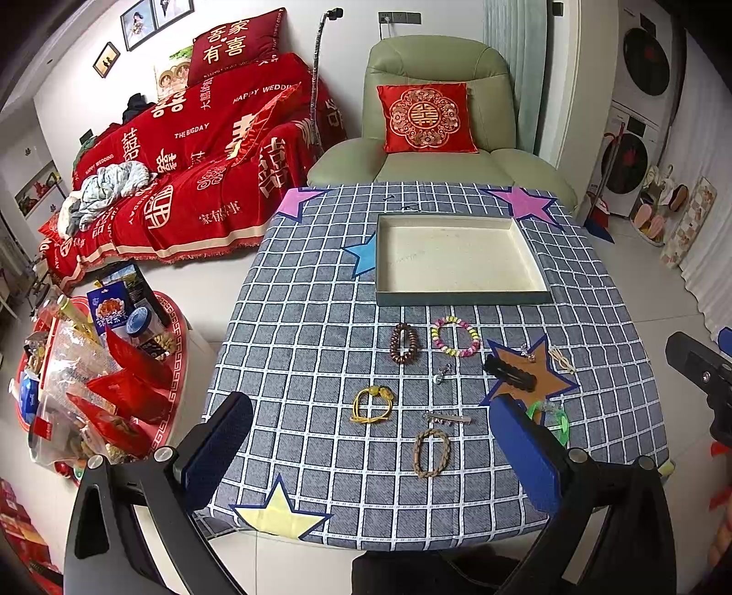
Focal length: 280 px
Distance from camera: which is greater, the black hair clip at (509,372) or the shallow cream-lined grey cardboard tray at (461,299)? the shallow cream-lined grey cardboard tray
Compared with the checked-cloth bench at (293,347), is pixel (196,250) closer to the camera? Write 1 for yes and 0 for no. 0
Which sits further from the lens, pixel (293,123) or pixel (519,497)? pixel (293,123)
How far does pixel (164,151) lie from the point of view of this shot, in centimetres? 130.0 cm
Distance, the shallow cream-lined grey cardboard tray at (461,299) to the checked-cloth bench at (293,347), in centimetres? 26.7 cm
